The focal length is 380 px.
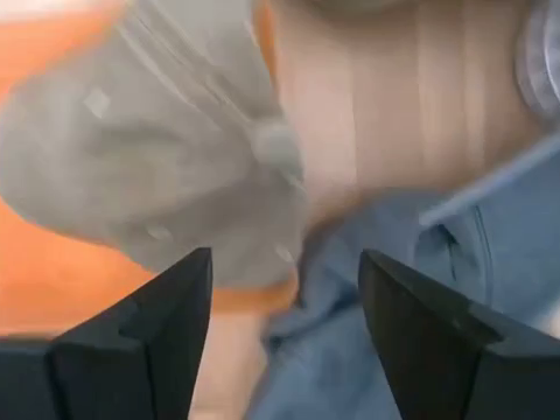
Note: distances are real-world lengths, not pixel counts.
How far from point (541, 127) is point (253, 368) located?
27.9 centimetres

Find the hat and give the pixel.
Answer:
[152, 163]

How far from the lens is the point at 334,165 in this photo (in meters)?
0.285

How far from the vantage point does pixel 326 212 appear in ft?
0.943

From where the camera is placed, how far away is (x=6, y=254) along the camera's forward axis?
0.911 ft

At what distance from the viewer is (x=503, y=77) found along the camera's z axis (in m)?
0.284

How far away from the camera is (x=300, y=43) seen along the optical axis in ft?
0.903

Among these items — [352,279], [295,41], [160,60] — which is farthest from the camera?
[295,41]

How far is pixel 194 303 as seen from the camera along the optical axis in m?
0.081

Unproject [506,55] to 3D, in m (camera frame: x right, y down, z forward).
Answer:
(0.162, -0.111, 0.283)

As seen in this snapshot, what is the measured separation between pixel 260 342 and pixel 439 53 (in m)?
0.253

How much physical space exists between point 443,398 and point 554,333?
301 millimetres

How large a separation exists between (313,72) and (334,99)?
0.025m

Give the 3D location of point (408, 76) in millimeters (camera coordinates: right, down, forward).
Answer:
(93, -97, 281)

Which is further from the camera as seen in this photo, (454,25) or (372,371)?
(454,25)

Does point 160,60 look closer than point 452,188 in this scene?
Yes

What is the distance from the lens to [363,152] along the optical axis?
0.934ft

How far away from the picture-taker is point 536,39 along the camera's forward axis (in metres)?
0.250
